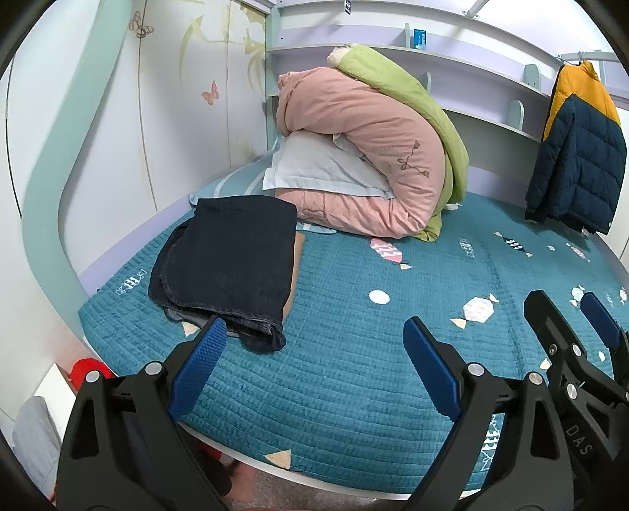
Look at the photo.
[INFO] viewer distance to the spot at column 274, row 213: 49.4 cm
[INFO] the spot at column 242, row 140 camera depth: 90.7 cm
[INFO] depth reading for the white pillow at column 315, row 169: 59.8 cm
[INFO] distance to the rolled pink duvet at column 409, row 147 minus distance to the teal quilted bedspread at column 354, row 354: 15.3 cm
[INFO] the folded dark navy garment at column 228, row 267 or the wardrobe at column 157, row 118 in front: The folded dark navy garment
[INFO] measured depth of the spot at column 208, row 428: 23.5 cm
[INFO] the spot at column 168, row 407 distance from viewpoint: 5.5 cm
[INFO] larger camera distance the spot at column 441, row 283 or the spot at column 406, row 410: The spot at column 441, row 283
